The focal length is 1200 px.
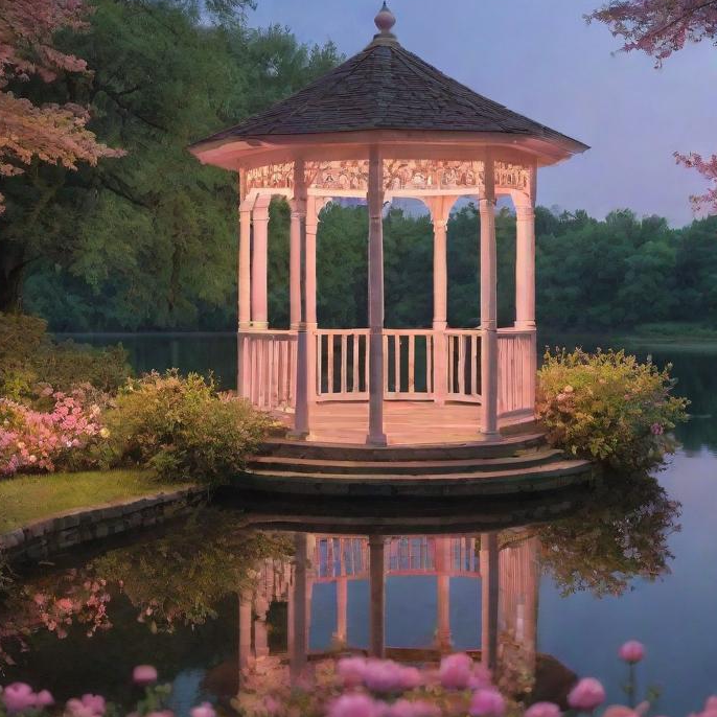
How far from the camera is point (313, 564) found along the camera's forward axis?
27.2ft

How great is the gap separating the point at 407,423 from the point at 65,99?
6.95 metres

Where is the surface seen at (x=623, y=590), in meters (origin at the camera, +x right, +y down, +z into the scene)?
(1.68, 1.47, 7.62)

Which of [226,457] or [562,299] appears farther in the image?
[562,299]

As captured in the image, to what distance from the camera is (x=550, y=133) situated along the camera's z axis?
11.8 metres

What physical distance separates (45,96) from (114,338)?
1309 inches

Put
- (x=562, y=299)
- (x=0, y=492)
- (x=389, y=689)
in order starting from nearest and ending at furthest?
(x=389, y=689), (x=0, y=492), (x=562, y=299)

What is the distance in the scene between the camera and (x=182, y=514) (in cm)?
1013

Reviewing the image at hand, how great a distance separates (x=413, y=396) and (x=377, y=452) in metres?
4.33

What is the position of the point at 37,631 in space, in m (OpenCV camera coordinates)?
(-1.71, 1.46, 6.46)

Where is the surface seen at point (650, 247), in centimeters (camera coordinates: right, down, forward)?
(1371, -522, 5590)

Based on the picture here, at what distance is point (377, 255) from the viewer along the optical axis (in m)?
11.4

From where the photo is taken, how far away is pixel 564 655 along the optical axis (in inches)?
238

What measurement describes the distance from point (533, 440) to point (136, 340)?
132 ft

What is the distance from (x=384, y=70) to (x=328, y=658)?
7809mm

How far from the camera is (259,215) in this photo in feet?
44.2

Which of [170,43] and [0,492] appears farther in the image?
[170,43]

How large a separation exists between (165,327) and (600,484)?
157 feet

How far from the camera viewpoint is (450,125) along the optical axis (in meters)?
11.1

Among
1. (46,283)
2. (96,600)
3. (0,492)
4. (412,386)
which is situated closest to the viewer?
(96,600)

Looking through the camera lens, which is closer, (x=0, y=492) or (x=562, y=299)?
(x=0, y=492)

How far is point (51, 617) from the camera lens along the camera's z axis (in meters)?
6.79

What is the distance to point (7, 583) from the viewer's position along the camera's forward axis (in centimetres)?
742
